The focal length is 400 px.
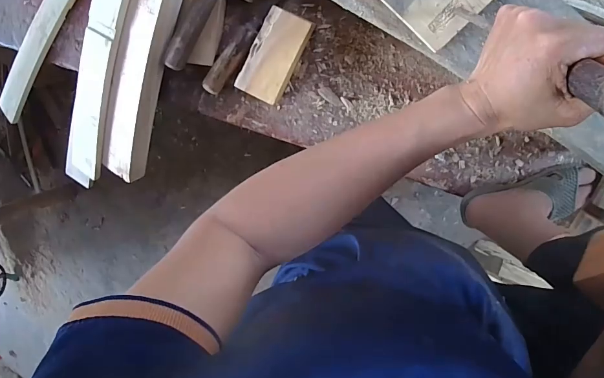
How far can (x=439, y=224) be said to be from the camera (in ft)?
4.132

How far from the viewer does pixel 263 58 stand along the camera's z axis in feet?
1.731

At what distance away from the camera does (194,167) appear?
134.2 centimetres

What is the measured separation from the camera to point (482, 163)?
0.574 meters

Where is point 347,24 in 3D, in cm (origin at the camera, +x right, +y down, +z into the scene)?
(5.9, -23.2, 52.9)

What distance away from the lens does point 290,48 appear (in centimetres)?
51.5

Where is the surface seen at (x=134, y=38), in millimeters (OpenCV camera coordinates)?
(-254, -209, 518)

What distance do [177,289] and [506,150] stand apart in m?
0.533

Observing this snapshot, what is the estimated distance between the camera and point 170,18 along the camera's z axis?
51.4 cm

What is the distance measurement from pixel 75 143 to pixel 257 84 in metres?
0.370

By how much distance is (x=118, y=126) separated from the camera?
0.595 metres

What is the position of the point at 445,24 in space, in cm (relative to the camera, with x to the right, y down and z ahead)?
(14.4, -17.0, 36.6)

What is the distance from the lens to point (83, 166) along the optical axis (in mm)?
650

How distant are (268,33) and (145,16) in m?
0.183

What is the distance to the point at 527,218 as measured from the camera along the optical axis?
486 millimetres
